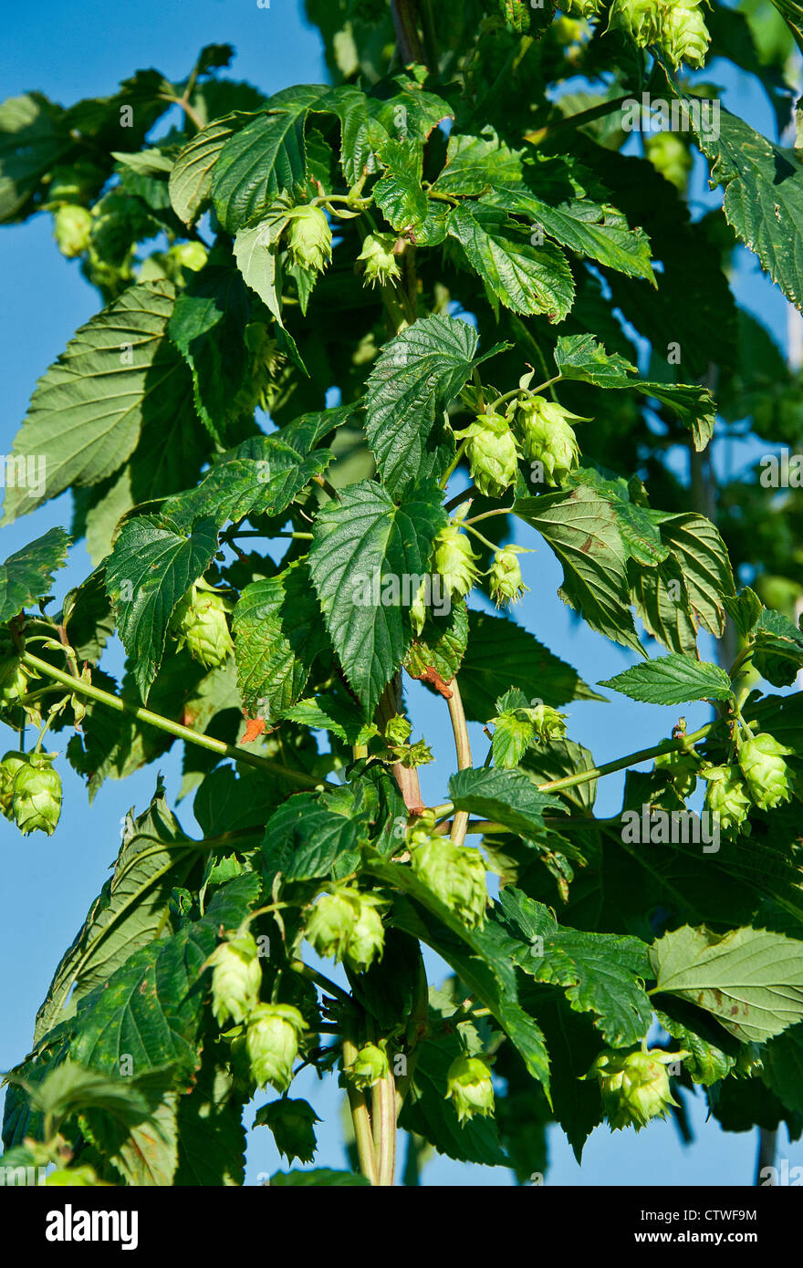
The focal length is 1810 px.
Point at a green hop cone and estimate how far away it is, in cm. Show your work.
Position in the image: (634, 1086)
Edge pixels: (604, 1109), (684, 1050)
Apparent size = sqrt((684 - 604)^2 + (1109 - 1050)^2) = 99 px
Real size ≈ 3.2 cm
Depth = focal length * real size / apparent size = 1810 * 3.2 / 99 = 58.5 cm
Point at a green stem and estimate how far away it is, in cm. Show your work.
Position in the image: (168, 722)
Edge pixels: (20, 657), (318, 786)
Apparent size = sqrt((318 - 20)^2 + (786 - 657)^2) = 325 px
Real size ≈ 11.0 cm
Depth = focal length * real size / apparent size = 1810 * 11.0 / 325 = 61.3 cm
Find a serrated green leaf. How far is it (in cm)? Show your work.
Position in the image: (373, 577)
Edge pixels: (366, 711), (383, 488)
Apparent size = sqrt((383 - 366)^2 + (711 - 488)^2) = 224 px
Real size ≈ 7.0 cm
Depth = focal length * real size / apparent size = 1810 * 7.0 / 224 = 56.6 cm
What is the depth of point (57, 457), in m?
0.729
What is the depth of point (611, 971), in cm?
59.1
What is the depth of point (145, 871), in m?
0.668
